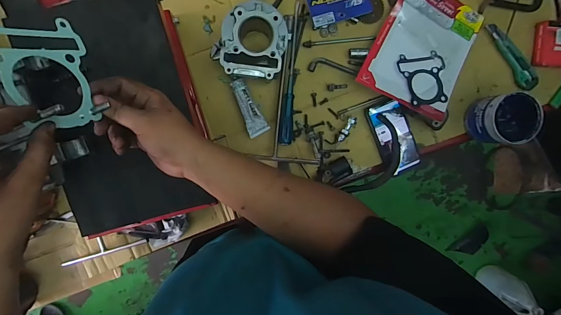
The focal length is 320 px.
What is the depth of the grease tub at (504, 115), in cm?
65.1
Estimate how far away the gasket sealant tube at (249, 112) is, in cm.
64.6
